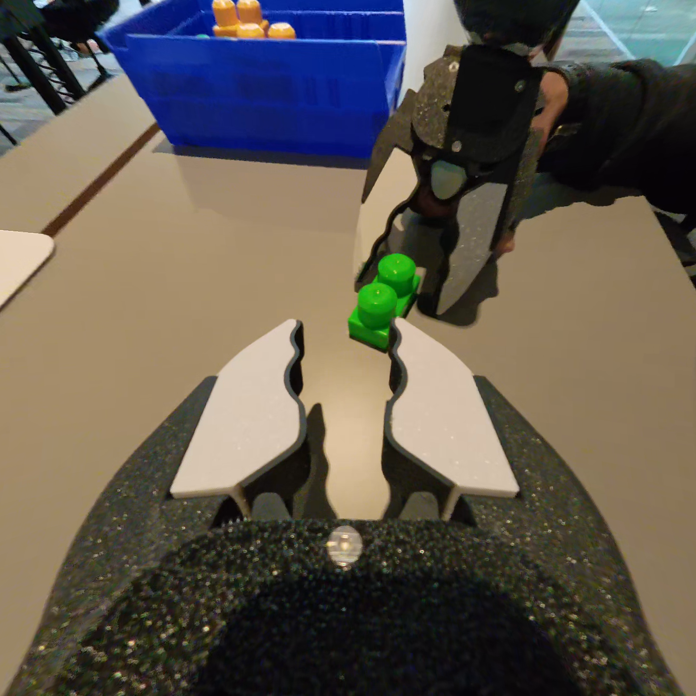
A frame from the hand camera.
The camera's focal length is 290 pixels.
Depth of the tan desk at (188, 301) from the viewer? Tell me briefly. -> Depth: 247 millimetres.
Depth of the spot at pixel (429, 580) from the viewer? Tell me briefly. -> Depth: 46 millimetres.
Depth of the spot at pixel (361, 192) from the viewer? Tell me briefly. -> Depth: 316 millimetres.
